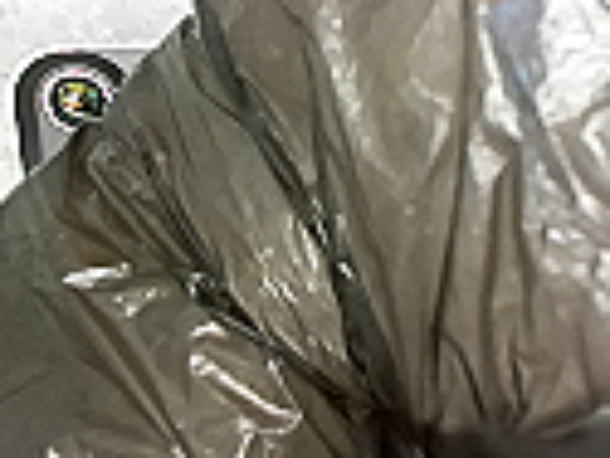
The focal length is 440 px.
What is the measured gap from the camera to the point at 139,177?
154 millimetres

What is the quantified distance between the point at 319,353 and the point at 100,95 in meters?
0.37

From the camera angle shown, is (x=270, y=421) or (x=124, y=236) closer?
(x=270, y=421)

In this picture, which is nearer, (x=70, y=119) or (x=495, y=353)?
(x=495, y=353)

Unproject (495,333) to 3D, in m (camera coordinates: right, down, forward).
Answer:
(0.054, 0.030, 0.121)

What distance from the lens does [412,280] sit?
0.12m

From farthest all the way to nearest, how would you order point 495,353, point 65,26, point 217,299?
point 65,26 > point 217,299 > point 495,353

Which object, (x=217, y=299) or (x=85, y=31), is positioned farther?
(x=85, y=31)

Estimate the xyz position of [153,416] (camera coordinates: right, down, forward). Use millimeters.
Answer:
(-46, 58, 138)

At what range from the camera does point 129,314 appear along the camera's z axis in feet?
0.49

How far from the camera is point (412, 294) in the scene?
0.409 feet

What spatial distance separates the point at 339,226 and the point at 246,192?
0.03 m

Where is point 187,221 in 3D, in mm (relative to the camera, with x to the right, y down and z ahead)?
(-38, -2, 146)

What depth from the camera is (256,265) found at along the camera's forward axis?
0.450ft

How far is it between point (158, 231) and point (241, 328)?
1.75 inches

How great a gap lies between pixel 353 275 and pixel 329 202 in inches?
0.89

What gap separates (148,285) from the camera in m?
0.15

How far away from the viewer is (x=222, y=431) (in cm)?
13.5

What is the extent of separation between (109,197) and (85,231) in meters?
0.01

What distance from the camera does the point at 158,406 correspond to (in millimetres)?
139

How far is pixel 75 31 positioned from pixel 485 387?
0.79 metres

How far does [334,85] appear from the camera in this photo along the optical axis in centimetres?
12.5

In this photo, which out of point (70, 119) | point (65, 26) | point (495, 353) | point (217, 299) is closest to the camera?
point (495, 353)
